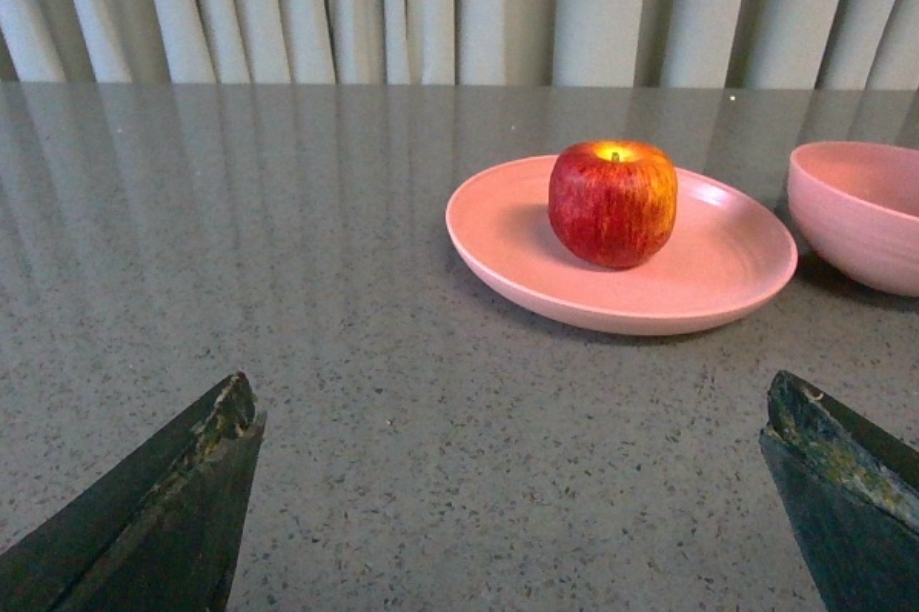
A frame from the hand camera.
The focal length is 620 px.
Would the test x < width / 2 evaluate to true for the deep pink bowl @ (869, 214)? no
If someone blew on the deep pink bowl @ (869, 214) from the side facing the middle of the photo, which way would it drift in the image, left or right? right
Would the red apple @ (613, 203) be cut away before the middle if you cropped the photo bit by bit from its left side? no
Placing a thin print of this photo face up on a lightbox and looking down, which side would the shallow pink plate @ (723, 266) appear on: right or left? right
